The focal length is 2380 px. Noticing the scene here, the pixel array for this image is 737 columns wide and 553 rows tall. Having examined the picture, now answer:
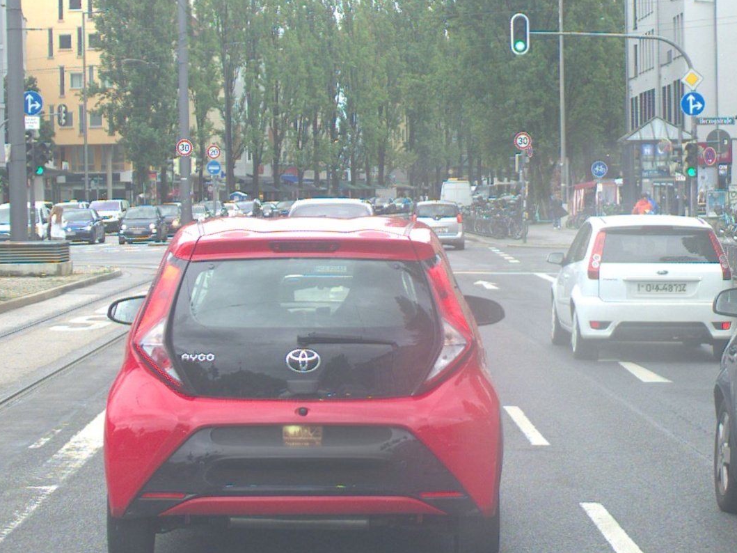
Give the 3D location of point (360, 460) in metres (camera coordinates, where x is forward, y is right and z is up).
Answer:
(9.05, -0.03, -0.69)

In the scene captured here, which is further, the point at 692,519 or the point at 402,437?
the point at 692,519

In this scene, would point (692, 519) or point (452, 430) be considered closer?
point (452, 430)

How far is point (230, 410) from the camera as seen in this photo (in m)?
9.04

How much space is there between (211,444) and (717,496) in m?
4.57

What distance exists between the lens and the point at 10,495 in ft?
41.0

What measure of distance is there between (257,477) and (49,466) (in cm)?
500

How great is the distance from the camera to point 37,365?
22582mm

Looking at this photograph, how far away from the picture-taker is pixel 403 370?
9.09 m

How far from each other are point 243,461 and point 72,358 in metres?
15.1

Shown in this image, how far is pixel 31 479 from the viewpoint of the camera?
13157 millimetres

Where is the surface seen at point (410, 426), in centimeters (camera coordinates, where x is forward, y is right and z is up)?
(905, 16, -56)

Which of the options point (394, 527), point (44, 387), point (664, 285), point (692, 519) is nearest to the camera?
point (394, 527)

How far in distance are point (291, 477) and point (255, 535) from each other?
39cm

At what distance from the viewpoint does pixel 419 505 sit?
910cm

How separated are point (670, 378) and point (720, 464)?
282 inches

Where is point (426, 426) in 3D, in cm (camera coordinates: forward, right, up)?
(906, 22, -56)

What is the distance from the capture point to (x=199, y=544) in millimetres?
9276

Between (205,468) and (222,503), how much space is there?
5.7 inches

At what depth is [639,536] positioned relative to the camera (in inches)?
434

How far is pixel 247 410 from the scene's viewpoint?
355 inches

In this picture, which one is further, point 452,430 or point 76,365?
point 76,365

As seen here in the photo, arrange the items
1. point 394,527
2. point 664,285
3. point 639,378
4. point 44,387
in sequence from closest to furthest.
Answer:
point 394,527
point 44,387
point 639,378
point 664,285
